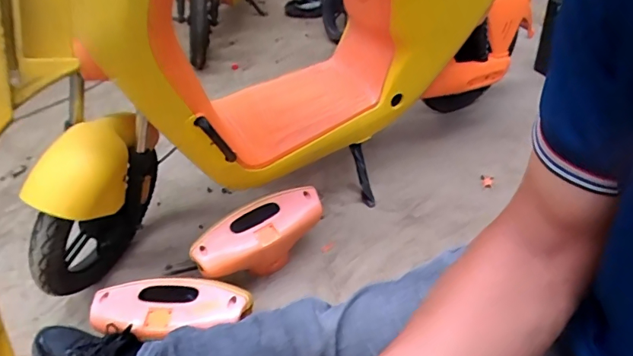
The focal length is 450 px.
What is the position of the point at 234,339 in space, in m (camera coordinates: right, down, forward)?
(-0.130, 0.258, 0.711)

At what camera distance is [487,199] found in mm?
1197

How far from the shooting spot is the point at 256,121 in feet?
3.51

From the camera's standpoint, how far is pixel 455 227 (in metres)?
1.15

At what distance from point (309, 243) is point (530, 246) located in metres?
0.83

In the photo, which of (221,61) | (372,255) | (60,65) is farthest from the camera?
(221,61)

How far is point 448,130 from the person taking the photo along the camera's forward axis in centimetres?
145.2

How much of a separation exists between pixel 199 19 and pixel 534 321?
1.68 meters

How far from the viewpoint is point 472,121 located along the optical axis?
1.46 metres

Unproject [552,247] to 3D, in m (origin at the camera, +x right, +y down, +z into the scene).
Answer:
(0.177, 0.052, 0.335)

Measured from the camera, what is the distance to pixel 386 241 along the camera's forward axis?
1.11 meters

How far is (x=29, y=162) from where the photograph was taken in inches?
66.96

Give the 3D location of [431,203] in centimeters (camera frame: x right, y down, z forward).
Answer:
(31.3, 7.0, 121.8)

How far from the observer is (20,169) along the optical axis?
166.5 cm

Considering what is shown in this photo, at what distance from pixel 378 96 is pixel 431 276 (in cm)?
66.6

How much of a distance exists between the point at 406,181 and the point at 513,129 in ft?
1.26

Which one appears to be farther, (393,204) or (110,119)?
(393,204)

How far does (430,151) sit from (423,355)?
3.614 ft

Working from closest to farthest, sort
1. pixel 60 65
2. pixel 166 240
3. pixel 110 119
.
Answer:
pixel 60 65 → pixel 110 119 → pixel 166 240

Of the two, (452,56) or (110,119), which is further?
(452,56)

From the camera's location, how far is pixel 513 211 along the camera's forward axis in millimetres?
361

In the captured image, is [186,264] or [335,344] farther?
[186,264]

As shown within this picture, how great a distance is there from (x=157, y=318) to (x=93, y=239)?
31.1 cm
